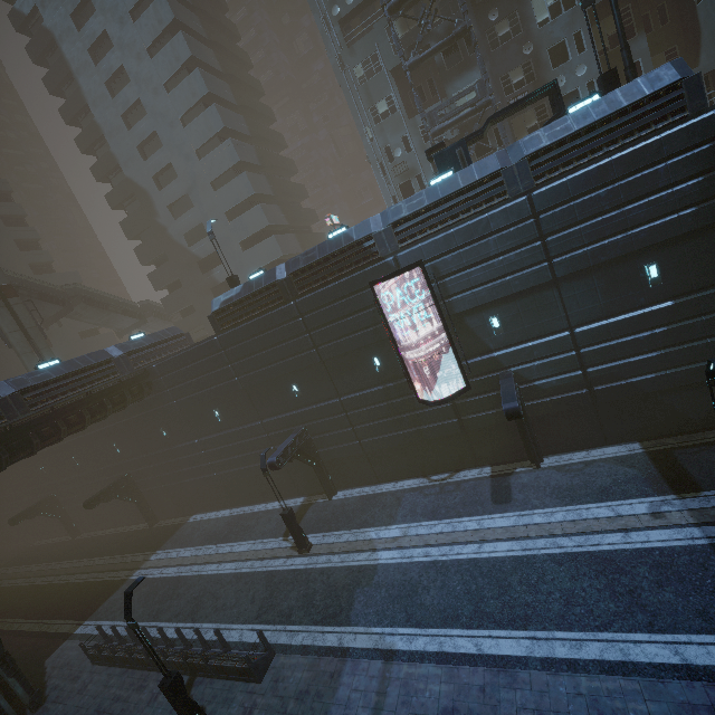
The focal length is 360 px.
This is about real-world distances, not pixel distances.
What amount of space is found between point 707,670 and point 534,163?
16.2 metres

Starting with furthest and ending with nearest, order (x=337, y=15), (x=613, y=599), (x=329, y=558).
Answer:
(x=337, y=15)
(x=329, y=558)
(x=613, y=599)

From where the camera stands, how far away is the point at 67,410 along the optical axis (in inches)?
779

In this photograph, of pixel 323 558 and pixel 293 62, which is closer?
pixel 323 558

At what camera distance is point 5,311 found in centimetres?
2739

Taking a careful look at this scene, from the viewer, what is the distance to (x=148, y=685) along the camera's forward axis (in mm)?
14711

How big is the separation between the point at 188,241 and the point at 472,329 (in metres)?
32.4

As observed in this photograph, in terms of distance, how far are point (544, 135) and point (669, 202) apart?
204 inches

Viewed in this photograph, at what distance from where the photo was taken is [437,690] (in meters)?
10.3

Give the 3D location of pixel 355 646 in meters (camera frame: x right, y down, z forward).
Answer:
(-0.06, 10.17, 12.59)

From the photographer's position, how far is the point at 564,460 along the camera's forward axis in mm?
16938

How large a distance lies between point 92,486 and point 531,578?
35.6 meters

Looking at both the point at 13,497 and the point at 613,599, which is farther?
the point at 13,497

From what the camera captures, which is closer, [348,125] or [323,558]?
[323,558]

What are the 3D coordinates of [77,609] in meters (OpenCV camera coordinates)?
(-17.58, 15.82, 22.45)

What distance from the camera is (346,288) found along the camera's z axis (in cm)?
1806

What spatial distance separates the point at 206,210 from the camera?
35188mm

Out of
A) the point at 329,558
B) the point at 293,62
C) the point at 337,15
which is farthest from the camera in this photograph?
the point at 293,62

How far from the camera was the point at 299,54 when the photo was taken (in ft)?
186

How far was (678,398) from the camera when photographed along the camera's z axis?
597 inches

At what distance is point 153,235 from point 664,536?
4539cm

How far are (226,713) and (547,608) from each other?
11.4 meters

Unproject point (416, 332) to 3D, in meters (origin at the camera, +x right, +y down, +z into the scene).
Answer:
(2.93, -1.26, 17.88)
